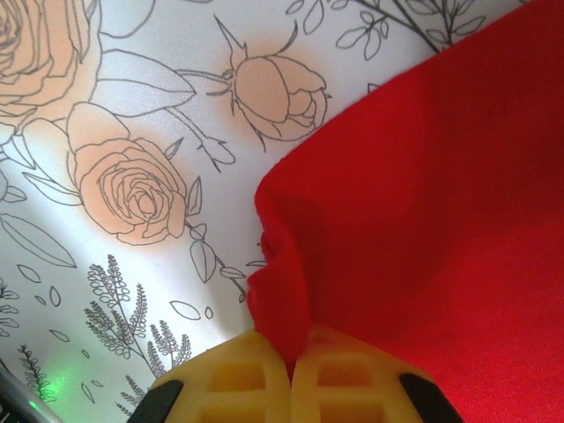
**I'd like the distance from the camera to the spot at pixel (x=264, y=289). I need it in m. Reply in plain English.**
Seen from the camera, the spot at pixel (x=264, y=289) lies at a depth of 0.080 m.

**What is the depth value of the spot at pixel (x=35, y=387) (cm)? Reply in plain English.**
From where the picture was taken, the spot at pixel (x=35, y=387) is about 10.9 cm away.

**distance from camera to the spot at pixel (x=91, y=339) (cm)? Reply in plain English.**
The range from the camera to the spot at pixel (x=91, y=339) is 9.9 cm.

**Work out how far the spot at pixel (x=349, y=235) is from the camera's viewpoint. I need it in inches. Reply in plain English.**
Looking through the camera, the spot at pixel (x=349, y=235) is about 3.1 in away.

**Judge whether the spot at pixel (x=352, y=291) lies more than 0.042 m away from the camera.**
yep

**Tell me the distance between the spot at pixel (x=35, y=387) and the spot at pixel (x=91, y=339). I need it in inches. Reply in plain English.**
Taking depth into account, the spot at pixel (x=35, y=387) and the spot at pixel (x=91, y=339) are 1.3 in apart.

